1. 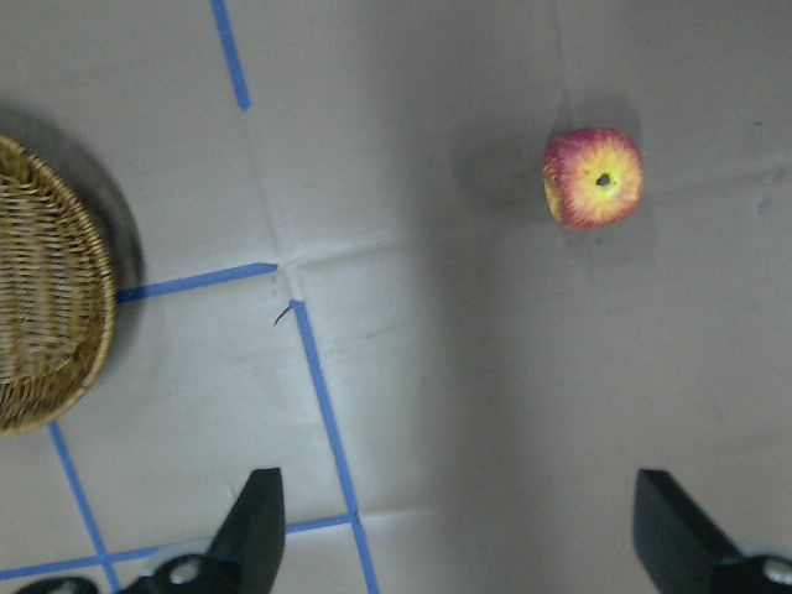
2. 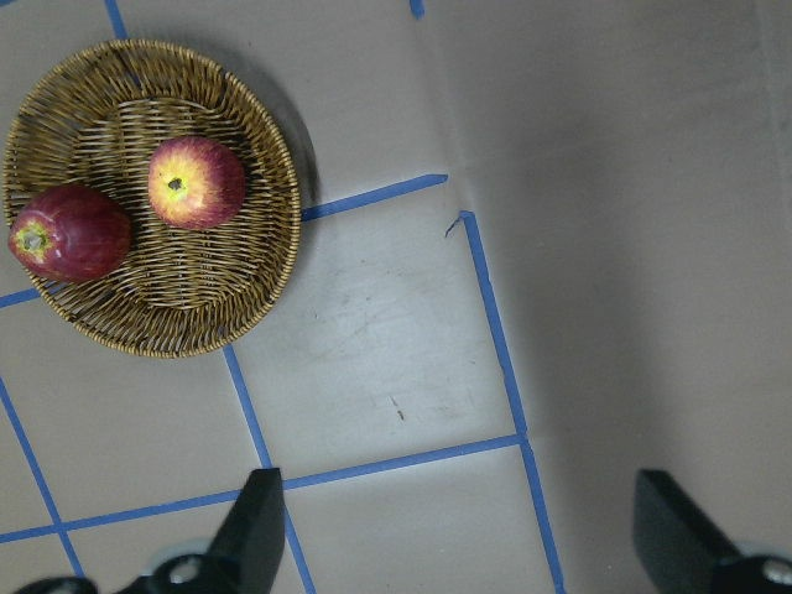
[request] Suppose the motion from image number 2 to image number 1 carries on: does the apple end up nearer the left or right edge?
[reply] right
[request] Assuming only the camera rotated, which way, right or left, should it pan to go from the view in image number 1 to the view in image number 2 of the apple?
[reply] right
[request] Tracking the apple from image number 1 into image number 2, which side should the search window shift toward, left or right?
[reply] left
